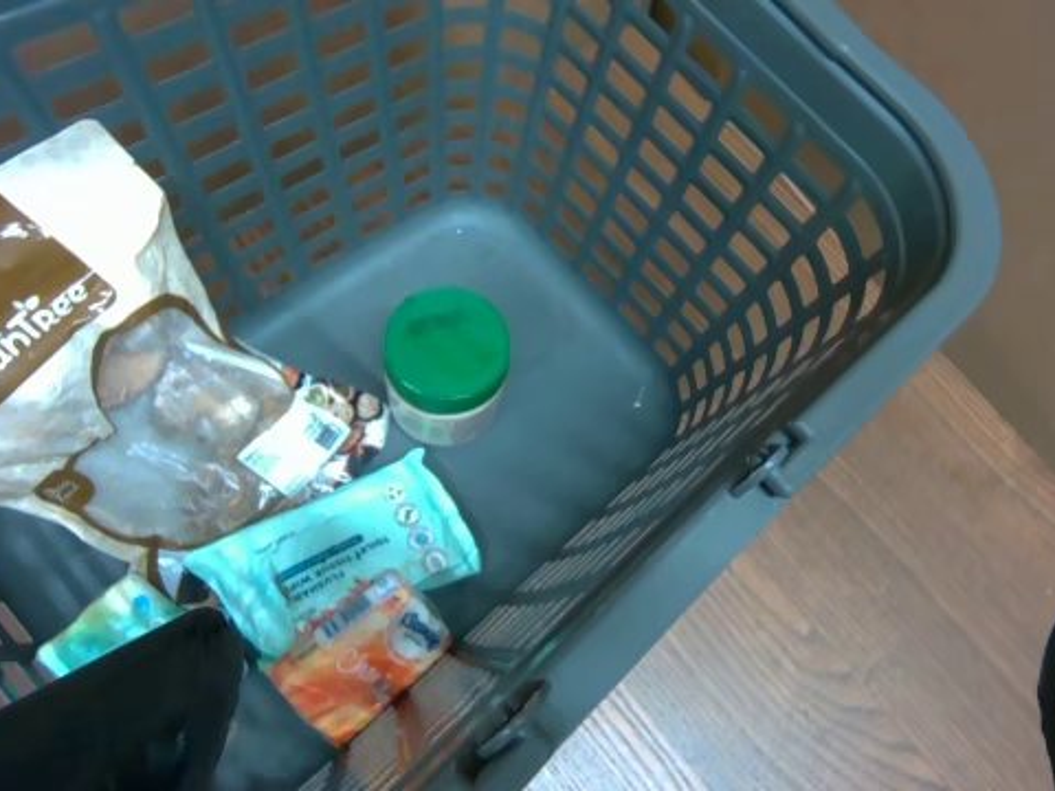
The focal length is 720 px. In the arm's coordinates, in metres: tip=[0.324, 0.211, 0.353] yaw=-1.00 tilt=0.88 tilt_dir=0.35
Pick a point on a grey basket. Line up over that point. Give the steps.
Grey basket: at (675, 172)
Going straight down, the gripper lands at: (513, 669)
Gap right in the image ~ 0.085 m
Gap up in the image ~ 0.259 m
Image right, in the arm's axes = (cos(yaw), sin(yaw)) = (cos(-1.00), sin(-1.00)) = (0.540, -0.841)
Image up, in the arm's axes = (-sin(yaw), cos(yaw)) = (0.841, 0.540)
Move = gap right * image right + gap up * image up = 0.085 * (0.540, -0.841) + 0.259 * (0.841, 0.540) = (0.264, 0.068) m
Goal = tip + move = (0.324, 0.211) + (0.264, 0.068) = (0.588, 0.279) m
Distance to move = sqrt(0.264**2 + 0.068**2) = 0.273 m
Already lined up (within 0.02 m)? 0.273 >= 0.02, so no
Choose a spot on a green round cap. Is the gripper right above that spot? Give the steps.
Green round cap: at (447, 352)
Going straight down, the gripper lands at: (513, 669)
Gap right in the image ~ -0.025 m
Gap up in the image ~ 0.160 m
Image right, in the arm's axes = (cos(yaw), sin(yaw)) = (cos(-1.00), sin(-1.00)) = (0.540, -0.841)
Image up, in the arm's axes = (-sin(yaw), cos(yaw)) = (0.841, 0.540)
Move = gap right * image right + gap up * image up = -0.025 * (0.540, -0.841) + 0.160 * (0.841, 0.540) = (0.121, 0.107) m
Goal = tip + move = (0.324, 0.211) + (0.121, 0.107) = (0.445, 0.318) m
Distance to move = sqrt(0.121**2 + 0.107**2) = 0.162 m
Lined up (within 0.02 m)? 0.162 >= 0.02, so no
